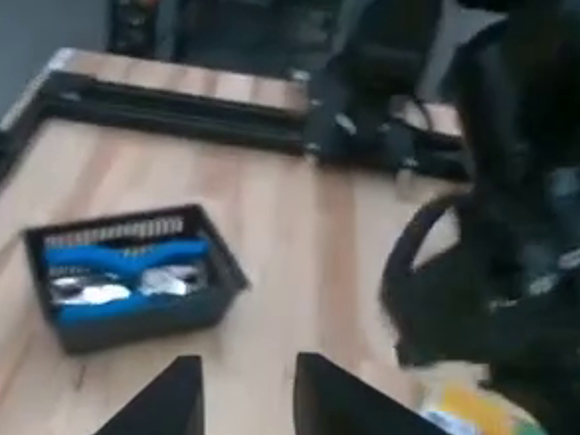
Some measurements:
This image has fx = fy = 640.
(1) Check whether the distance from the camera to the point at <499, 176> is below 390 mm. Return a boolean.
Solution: true
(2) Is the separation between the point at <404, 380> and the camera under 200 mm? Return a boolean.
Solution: false
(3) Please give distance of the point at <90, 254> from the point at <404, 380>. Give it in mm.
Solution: It's about 262 mm.
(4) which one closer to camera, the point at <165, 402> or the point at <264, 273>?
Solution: Should be the point at <165, 402>.
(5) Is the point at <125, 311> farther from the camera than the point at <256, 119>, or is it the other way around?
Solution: Probably the point at <256, 119>.
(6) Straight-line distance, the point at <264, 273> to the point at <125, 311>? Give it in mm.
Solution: Around 160 mm, point to point.
